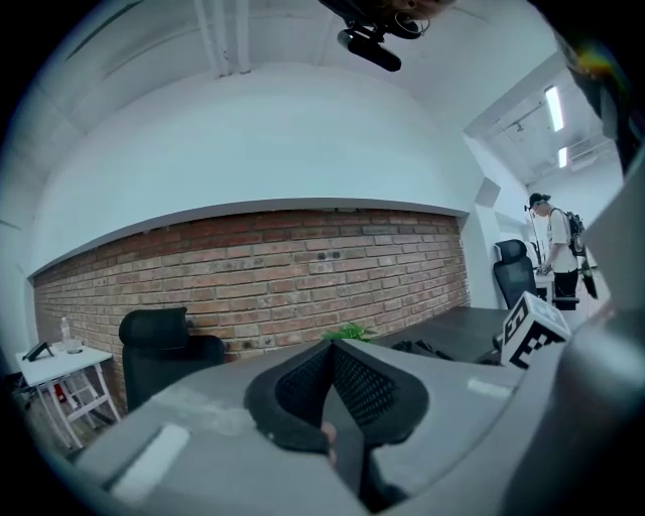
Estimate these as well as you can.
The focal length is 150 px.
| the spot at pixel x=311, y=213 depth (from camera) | 71.5 cm |
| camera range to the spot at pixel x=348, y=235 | 74.2 cm |
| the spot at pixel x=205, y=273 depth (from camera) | 57.0 cm |
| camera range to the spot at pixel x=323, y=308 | 66.6 cm |
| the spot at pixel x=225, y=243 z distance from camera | 60.7 cm |
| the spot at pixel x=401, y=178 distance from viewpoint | 69.9 cm |
